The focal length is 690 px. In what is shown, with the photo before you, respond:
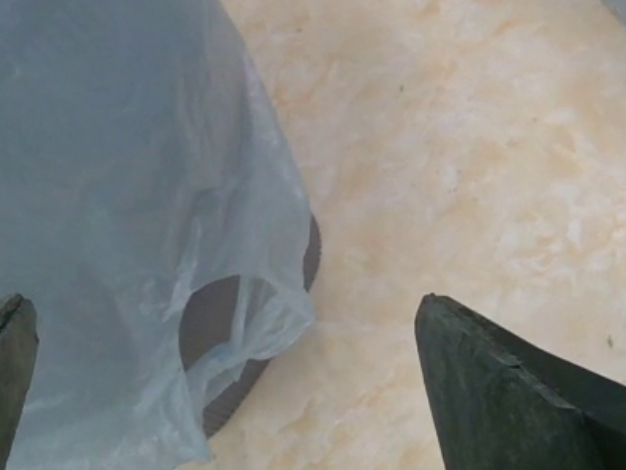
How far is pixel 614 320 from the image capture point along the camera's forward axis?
380mm

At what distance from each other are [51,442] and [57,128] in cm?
13.4

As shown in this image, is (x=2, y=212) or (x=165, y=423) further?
(x=165, y=423)

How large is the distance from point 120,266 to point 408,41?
0.337m

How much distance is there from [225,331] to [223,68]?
11.5cm

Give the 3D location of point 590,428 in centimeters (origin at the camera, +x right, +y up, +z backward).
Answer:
(3.2, -2.2, -8.2)

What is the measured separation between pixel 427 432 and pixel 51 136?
274 mm

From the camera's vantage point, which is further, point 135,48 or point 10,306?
point 135,48

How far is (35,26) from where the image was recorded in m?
0.180

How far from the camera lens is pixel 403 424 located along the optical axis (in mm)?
393

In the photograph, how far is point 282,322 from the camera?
0.325m

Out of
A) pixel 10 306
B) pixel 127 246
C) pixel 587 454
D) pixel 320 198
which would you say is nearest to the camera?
pixel 587 454

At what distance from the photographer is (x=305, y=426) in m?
0.410

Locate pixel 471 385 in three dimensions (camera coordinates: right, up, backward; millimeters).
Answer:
(26, -25, -118)

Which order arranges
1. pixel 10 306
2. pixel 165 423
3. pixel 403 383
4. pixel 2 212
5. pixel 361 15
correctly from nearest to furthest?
1. pixel 10 306
2. pixel 2 212
3. pixel 165 423
4. pixel 403 383
5. pixel 361 15

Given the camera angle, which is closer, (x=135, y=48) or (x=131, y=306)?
(x=135, y=48)

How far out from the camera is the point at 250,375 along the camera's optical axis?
42.4 cm

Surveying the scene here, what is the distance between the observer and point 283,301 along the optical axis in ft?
1.022

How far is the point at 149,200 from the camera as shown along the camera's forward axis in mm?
231

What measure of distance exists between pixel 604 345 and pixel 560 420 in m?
0.315

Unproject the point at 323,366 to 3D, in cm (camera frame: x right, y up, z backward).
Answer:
(0.5, -8.0, -42.2)

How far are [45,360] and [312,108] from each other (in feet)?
1.043

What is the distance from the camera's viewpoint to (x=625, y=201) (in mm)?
405
